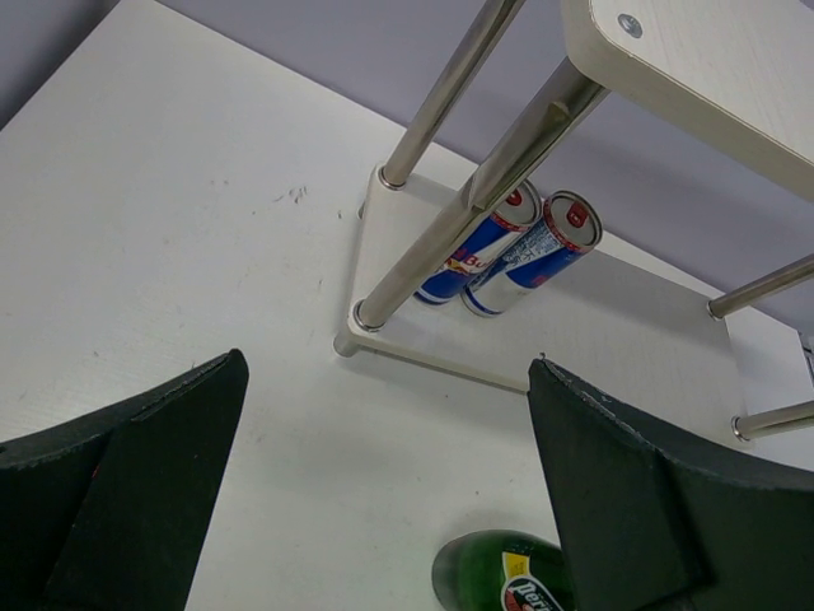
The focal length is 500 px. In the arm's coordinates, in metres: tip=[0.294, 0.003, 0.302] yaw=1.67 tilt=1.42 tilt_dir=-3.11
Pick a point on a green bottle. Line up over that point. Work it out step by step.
Green bottle: pixel (487, 569)
Spot straight below the gripper: (237, 501)
Offset right in the image ≈ 0.169 m
Offset up in the image ≈ -0.044 m
Image right, in the arm's axes = (cos(yaw), sin(yaw)) = (cos(1.67), sin(1.67)) = (-0.099, 0.995)
Image up, in the arm's axes = (-sin(yaw), cos(yaw)) = (-0.995, -0.099)
Move = offset right · image right + offset up · image up = 0.169 · (-0.099, 0.995) + (-0.044) · (-0.995, -0.099) = (0.027, 0.173) m
Target = tip + move = (0.294, 0.003) + (0.027, 0.173) = (0.321, 0.176) m
Length of the move = √(0.027² + 0.173²) = 0.175 m
Lined up before moving (within 0.02 m)? 0.175 ≥ 0.02, so no
